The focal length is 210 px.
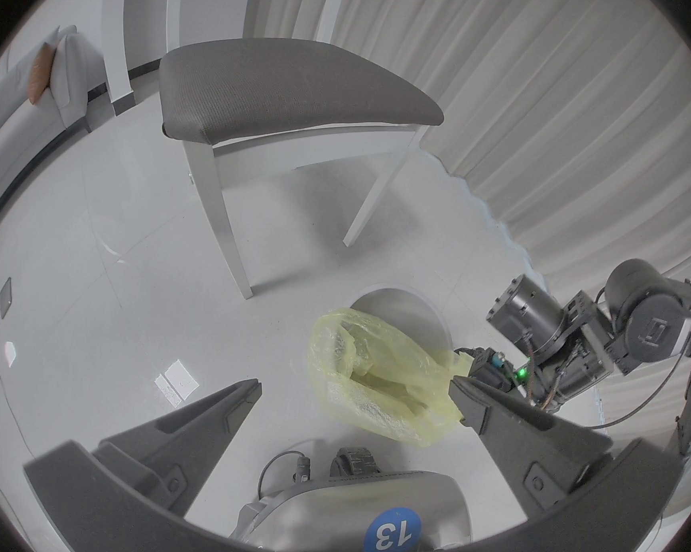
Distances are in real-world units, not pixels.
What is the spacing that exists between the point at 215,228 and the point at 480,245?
41.64 inches

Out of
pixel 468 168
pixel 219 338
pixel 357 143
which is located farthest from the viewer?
pixel 468 168

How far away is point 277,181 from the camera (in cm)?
66.2

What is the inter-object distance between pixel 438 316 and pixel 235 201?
0.640 meters

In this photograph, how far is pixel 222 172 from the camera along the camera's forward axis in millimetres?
175

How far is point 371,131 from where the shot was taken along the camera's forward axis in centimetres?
23.6

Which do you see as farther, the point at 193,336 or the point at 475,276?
the point at 475,276

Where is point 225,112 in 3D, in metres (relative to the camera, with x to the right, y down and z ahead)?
(-0.090, -0.124, 0.117)

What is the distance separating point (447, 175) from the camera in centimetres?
106.9

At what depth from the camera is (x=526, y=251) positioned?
104.8 centimetres

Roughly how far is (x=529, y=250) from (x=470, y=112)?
88.8 centimetres

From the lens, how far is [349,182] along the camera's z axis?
0.765 metres

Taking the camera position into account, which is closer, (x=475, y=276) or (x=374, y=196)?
(x=374, y=196)

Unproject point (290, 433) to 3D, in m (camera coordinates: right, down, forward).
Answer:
(-0.128, 0.363, 0.396)

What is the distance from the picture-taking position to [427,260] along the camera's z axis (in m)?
0.730

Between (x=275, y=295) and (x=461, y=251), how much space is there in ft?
2.497

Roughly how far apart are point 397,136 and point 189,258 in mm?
563

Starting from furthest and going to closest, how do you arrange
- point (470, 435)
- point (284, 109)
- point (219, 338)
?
point (470, 435) > point (219, 338) > point (284, 109)

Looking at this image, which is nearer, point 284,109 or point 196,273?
point 284,109

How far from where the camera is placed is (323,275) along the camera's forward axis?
1.895 feet

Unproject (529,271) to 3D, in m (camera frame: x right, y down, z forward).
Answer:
(1.134, -0.035, 1.012)

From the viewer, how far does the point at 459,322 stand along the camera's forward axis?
0.668 metres

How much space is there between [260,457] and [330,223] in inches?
26.41
